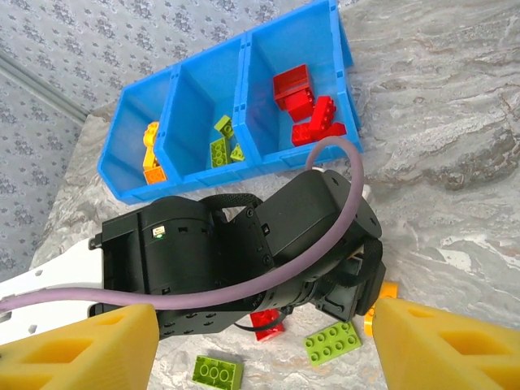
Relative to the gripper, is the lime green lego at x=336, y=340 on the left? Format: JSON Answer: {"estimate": false}
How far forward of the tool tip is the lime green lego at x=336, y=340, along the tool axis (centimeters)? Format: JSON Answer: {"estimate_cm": 19.0}
